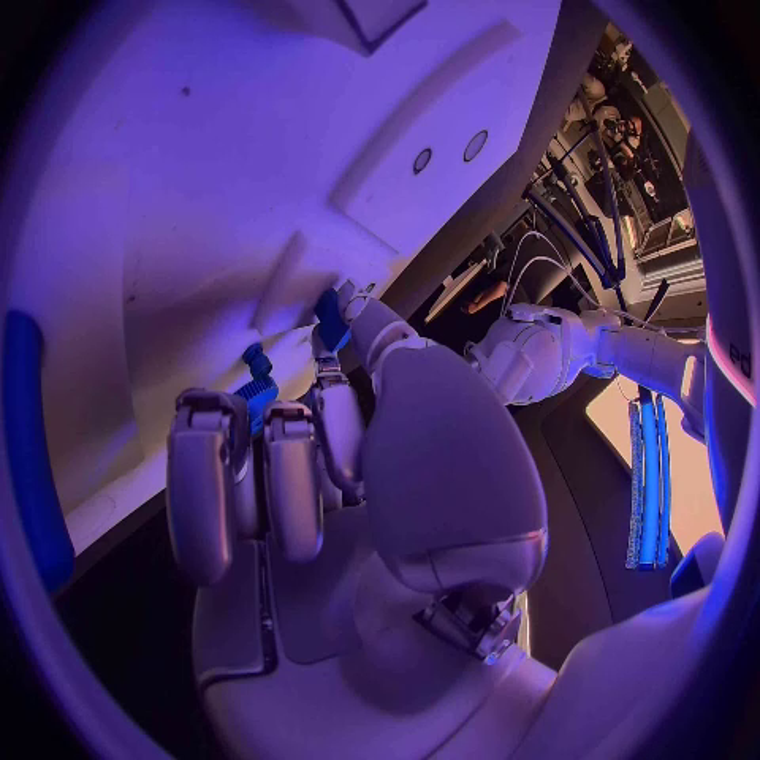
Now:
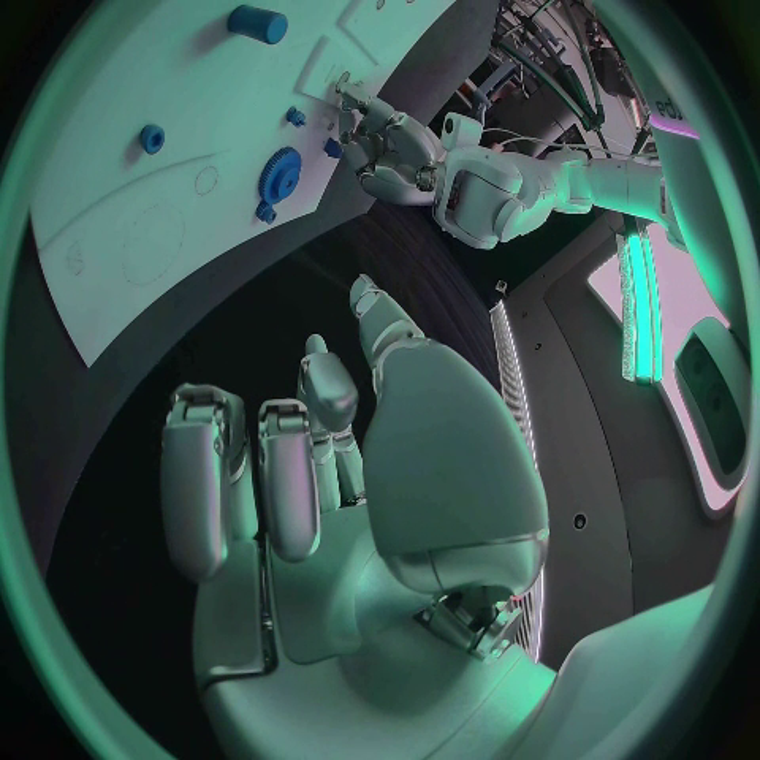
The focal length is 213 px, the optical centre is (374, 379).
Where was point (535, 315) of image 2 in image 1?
[532, 448]
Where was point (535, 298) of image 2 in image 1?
[532, 429]
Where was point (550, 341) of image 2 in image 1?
[546, 476]
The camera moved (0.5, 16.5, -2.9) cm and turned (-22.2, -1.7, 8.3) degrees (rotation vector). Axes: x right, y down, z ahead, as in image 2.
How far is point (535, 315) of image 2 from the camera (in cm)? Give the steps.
Same point in image 1: (532, 448)
Lens distortion: too large to triangulate
Estimated depth ≈ 195.1 cm
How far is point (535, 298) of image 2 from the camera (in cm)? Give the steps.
Same point in image 1: (532, 429)
Lens distortion: too large to triangulate
Estimated depth ≈ 204.4 cm
